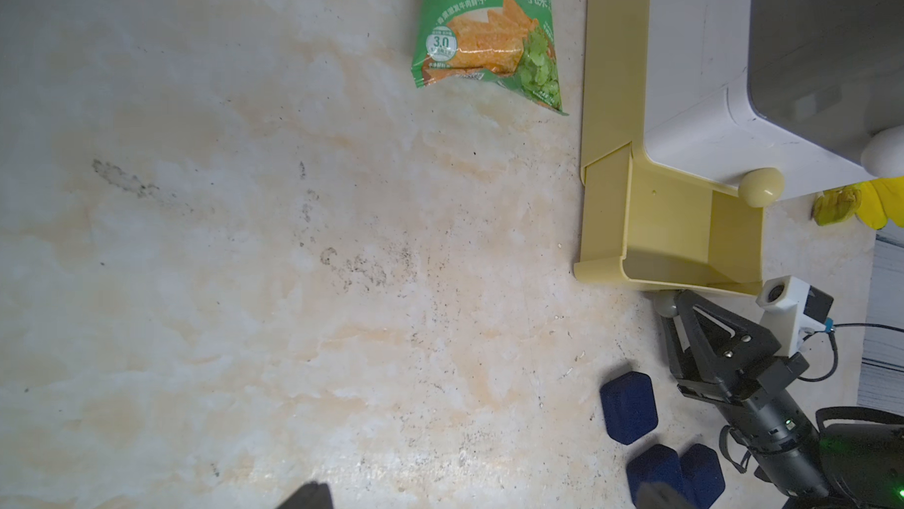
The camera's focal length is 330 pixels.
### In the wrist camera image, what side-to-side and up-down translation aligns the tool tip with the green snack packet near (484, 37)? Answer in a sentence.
To point right at the green snack packet near (484, 37), I need to shift 0.8cm right and 13.8cm up.

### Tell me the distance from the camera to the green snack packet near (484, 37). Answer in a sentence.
Relative to the camera, the green snack packet near (484, 37) sits at a depth of 22.7cm.

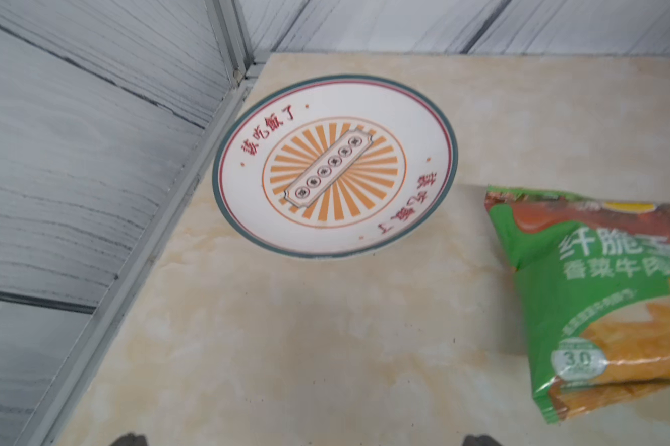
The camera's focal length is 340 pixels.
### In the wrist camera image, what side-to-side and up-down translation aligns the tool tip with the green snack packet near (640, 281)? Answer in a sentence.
To point right at the green snack packet near (640, 281), I need to shift 16.6cm right and 0.5cm up.

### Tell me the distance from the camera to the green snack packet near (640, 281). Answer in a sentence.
Relative to the camera, the green snack packet near (640, 281) sits at a depth of 16.1cm.

